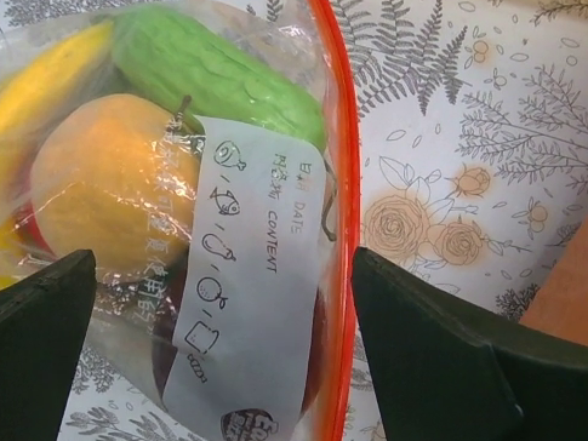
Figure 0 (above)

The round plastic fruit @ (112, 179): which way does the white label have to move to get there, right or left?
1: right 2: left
2
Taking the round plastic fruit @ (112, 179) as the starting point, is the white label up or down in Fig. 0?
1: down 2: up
1
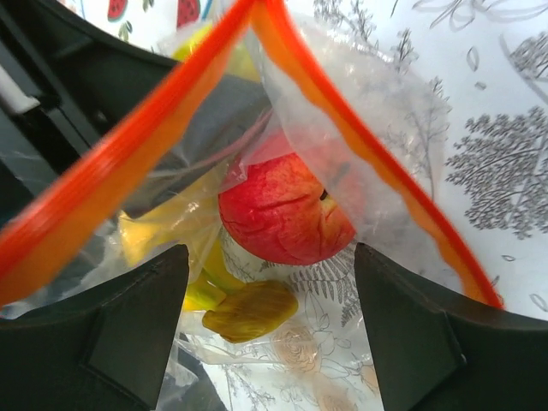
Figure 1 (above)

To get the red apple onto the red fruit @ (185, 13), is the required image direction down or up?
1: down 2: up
2
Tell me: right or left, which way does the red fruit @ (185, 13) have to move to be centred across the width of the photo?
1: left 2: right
2
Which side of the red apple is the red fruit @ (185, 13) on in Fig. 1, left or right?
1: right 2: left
2
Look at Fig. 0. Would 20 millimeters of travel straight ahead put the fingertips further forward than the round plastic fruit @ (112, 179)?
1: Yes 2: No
2
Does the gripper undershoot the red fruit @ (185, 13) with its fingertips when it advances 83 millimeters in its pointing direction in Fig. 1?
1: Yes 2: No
1
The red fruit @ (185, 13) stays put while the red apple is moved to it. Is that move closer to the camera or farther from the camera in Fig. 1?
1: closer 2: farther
2
